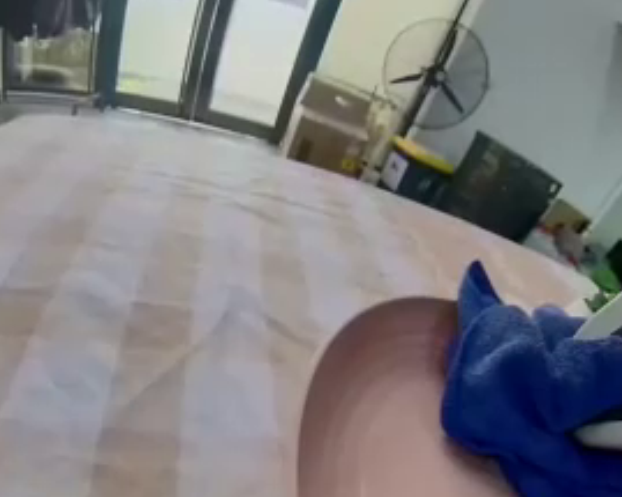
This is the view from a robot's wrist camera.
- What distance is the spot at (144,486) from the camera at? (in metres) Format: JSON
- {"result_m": 0.09}
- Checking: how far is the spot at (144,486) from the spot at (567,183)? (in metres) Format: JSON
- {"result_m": 4.12}
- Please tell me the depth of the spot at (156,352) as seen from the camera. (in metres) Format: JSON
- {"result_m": 0.14}
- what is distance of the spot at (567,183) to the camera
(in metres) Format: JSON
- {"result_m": 3.20}
